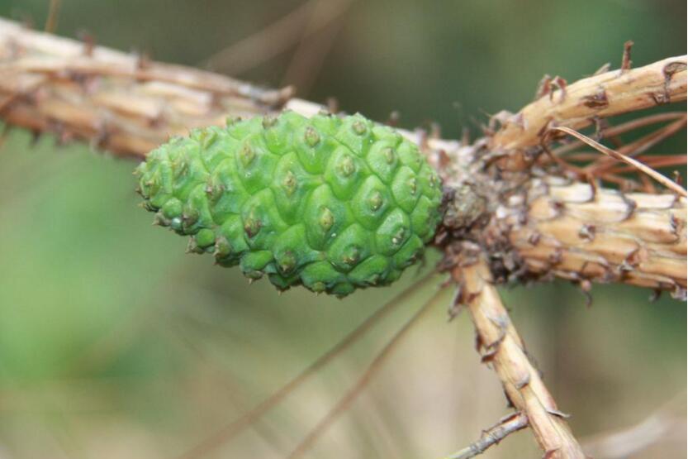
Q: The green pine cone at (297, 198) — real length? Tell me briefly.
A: Best guess, 5.1 centimeters.
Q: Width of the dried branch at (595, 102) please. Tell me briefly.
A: Close to 0.7 centimeters.
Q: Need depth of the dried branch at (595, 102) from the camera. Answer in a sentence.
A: I'd say 21.0 centimeters.
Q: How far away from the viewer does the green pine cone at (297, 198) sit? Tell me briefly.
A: Around 19.8 centimeters.
